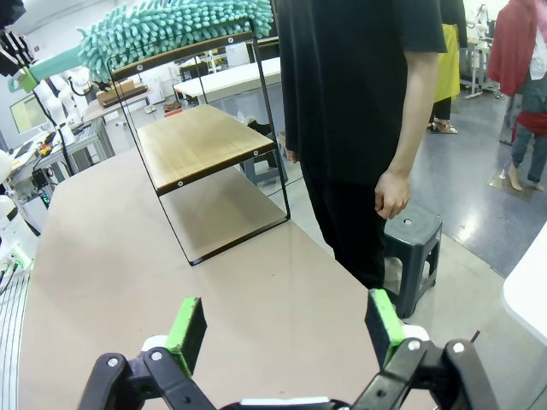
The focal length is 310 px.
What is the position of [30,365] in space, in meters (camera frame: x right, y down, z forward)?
(-0.429, 0.268, 0.371)

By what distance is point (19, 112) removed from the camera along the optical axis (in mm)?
2318

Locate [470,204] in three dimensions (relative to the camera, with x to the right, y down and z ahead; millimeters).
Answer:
(1259, -56, 1690)

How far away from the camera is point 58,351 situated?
0.397 metres

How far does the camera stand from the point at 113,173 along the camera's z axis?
0.944m

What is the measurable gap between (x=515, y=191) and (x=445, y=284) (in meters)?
1.087

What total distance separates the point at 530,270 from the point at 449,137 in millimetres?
2579

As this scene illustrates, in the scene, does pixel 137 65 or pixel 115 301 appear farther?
pixel 115 301

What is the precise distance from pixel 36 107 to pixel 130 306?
326.0 centimetres

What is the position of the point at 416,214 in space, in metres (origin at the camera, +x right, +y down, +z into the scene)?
(0.588, 0.006, 1.173)

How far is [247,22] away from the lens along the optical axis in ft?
1.293

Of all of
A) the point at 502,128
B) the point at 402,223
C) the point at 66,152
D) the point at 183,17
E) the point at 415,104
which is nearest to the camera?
the point at 183,17

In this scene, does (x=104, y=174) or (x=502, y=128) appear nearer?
(x=104, y=174)

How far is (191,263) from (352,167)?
0.413 meters

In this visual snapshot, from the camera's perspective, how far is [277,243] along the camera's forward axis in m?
0.540

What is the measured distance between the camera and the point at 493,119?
268.0 centimetres

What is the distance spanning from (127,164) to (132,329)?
2.341 feet

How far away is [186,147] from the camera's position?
54.5 cm

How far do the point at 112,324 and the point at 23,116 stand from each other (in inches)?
129.10

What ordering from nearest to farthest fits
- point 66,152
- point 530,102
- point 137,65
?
point 137,65, point 530,102, point 66,152

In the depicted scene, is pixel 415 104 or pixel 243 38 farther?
pixel 415 104

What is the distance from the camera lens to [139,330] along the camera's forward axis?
42.5 cm

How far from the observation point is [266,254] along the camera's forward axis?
0.518 metres
